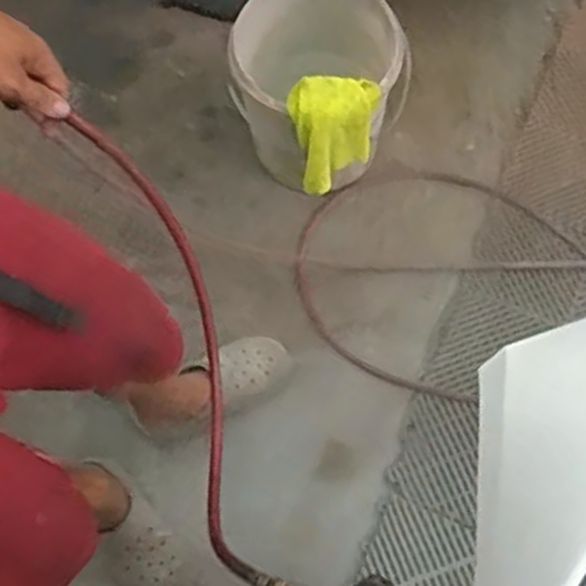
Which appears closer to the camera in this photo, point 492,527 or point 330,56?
point 492,527

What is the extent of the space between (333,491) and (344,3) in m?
0.863

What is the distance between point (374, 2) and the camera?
1.389 metres

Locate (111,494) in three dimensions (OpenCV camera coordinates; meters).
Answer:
(-0.300, 0.332, 1.291)

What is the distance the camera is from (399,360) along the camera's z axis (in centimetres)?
141.9

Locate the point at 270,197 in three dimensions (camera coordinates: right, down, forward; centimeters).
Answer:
(-4.5, -19.0, 155.4)

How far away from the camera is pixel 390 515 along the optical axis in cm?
133.9

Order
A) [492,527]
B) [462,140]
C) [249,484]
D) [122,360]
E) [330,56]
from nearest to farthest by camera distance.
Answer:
[122,360]
[492,527]
[249,484]
[330,56]
[462,140]

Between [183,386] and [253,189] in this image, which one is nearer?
[183,386]

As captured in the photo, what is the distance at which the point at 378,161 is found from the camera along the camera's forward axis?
159.3 cm

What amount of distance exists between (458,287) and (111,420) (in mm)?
677

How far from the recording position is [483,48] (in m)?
1.706

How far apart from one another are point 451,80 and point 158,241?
2.344 ft

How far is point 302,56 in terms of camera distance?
146.4 centimetres

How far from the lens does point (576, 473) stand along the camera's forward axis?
0.993 meters

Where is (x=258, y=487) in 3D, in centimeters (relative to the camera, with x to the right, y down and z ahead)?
(-5.7, 31.3, 126.5)

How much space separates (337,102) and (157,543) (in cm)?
77.3

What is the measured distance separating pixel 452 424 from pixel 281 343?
0.330 metres

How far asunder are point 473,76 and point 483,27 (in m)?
0.143

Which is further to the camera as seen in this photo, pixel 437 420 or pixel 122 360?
pixel 437 420

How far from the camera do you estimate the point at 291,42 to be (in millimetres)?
1452

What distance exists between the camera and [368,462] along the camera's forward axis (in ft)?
4.445

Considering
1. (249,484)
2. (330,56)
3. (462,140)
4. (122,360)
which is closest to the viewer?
(122,360)
